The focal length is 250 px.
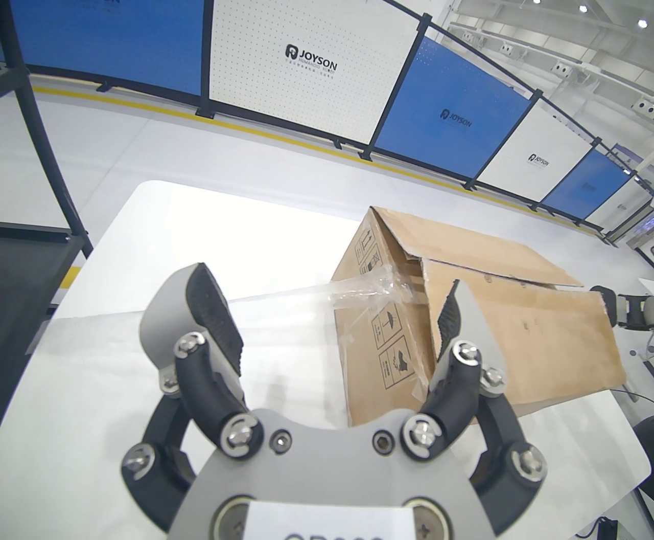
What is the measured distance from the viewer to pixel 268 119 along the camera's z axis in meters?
2.11

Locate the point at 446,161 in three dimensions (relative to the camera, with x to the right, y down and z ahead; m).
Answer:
(1.255, -1.201, 2.659)

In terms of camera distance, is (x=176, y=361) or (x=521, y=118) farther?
(x=521, y=118)

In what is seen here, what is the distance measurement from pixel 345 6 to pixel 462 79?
114.9 cm

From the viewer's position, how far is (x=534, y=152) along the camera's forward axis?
2.69m

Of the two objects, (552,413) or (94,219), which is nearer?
(552,413)

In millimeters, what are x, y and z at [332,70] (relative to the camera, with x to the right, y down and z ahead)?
(-4, -1594, 1892)

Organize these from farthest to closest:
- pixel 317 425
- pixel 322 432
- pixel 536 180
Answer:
1. pixel 536 180
2. pixel 317 425
3. pixel 322 432

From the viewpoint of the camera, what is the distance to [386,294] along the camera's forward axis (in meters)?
0.24

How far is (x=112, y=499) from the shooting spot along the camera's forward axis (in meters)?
0.19

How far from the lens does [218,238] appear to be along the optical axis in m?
0.41

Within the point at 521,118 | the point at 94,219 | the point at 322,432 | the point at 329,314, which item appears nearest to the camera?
the point at 322,432

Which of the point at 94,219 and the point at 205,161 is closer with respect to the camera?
the point at 94,219

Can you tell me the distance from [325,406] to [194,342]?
0.871 feet

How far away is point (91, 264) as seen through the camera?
31.3cm

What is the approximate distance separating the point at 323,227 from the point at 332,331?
0.24 m

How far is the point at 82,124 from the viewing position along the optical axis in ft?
4.59

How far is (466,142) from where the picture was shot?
98.98 inches

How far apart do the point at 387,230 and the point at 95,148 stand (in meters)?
1.87

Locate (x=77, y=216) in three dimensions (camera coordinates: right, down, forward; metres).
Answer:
(-0.563, -0.118, 0.503)

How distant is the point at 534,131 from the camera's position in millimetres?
2494

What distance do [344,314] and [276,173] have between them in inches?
66.26

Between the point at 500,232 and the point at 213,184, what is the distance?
2677 millimetres
